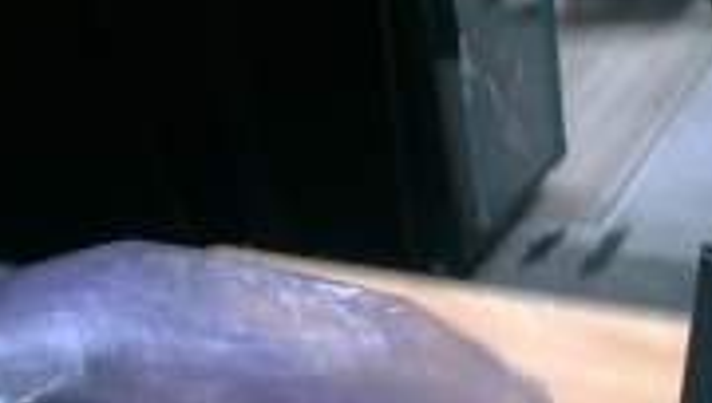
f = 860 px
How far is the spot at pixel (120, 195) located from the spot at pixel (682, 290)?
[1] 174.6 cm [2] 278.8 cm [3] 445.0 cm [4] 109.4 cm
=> 4
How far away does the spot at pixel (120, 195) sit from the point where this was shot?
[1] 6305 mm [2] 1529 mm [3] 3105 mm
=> 2
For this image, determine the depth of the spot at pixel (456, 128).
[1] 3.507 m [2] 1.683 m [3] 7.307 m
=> 2
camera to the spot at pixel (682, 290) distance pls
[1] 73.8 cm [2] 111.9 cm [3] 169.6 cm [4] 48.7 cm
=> 3
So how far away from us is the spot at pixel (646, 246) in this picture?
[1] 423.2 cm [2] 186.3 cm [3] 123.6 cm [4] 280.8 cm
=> 2
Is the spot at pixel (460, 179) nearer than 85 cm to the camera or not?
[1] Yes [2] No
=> 2
